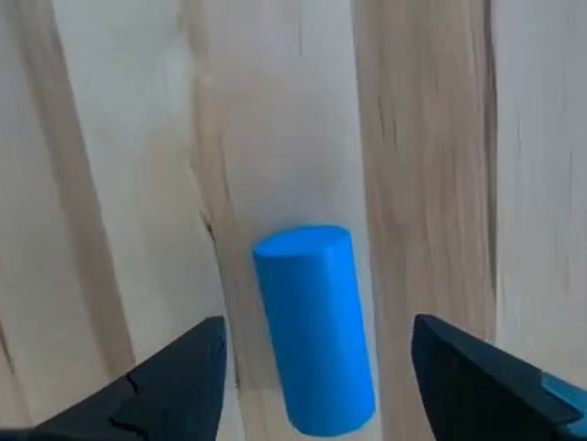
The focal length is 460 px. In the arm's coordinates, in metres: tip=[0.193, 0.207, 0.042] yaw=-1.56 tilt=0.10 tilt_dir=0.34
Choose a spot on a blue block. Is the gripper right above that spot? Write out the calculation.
Blue block: at (305, 255)
Spot straight below the gripper: (320, 295)
Error right in the image ≈ -0.005 m
Error up in the image ≈ 0.012 m
Image right, in the arm's axes = (cos(yaw), sin(yaw)) = (cos(-1.56), sin(-1.56)) = (0.011, -1.000)
Image up, in the arm's axes = (-sin(yaw), cos(yaw)) = (1.000, 0.011)
Move = error right * image right + error up * image up = -0.005 * (0.011, -1.000) + 0.012 * (1.000, 0.011) = (0.012, 0.005) m
Goal = tip + move = (0.193, 0.207) + (0.012, 0.005) = (0.205, 0.212) m
Distance to move = sqrt(0.012^2 + 0.005^2) = 0.013 m
Lined up (within 0.02 m)? 0.013 < 0.02, so yes
